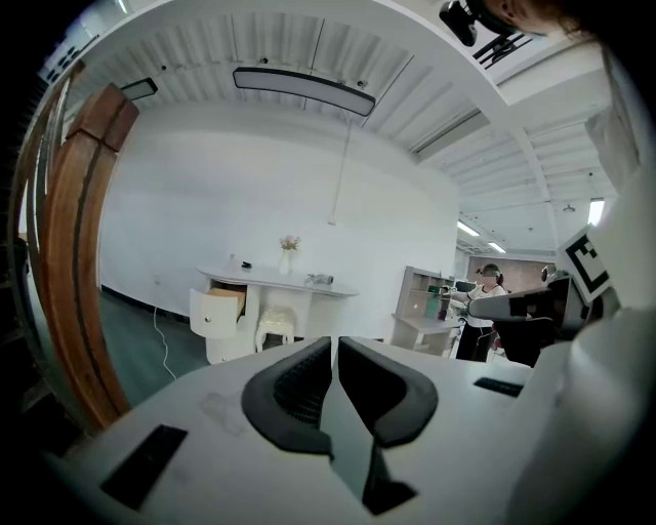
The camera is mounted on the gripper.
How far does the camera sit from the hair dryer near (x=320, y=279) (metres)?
1.15 m

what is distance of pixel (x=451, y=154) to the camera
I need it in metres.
1.48 m

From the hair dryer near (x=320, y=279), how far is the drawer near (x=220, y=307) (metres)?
0.69 m

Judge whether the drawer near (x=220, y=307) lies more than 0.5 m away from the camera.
yes

